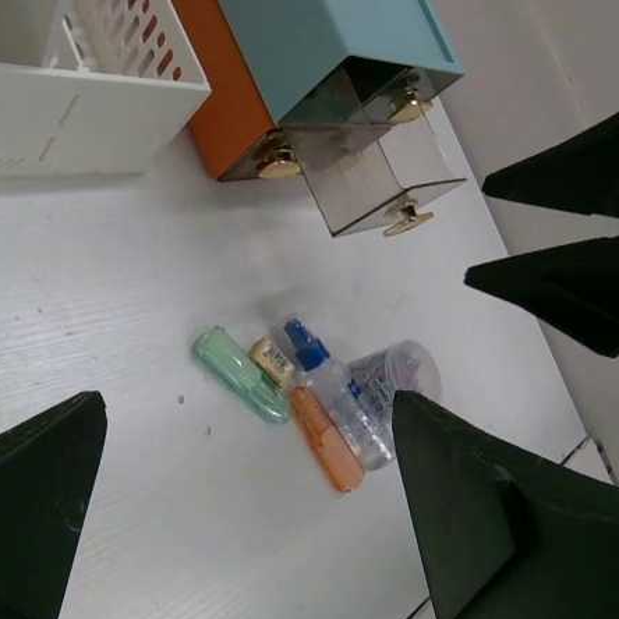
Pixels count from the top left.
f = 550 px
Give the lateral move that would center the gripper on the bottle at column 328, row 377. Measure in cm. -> 5 right
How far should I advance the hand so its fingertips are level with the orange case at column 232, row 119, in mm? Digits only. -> 286
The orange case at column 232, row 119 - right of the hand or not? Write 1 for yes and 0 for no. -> 0
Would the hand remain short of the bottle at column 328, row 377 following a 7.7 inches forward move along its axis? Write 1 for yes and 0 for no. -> 0
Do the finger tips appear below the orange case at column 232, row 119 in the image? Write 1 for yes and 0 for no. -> 1
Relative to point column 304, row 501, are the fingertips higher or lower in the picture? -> higher
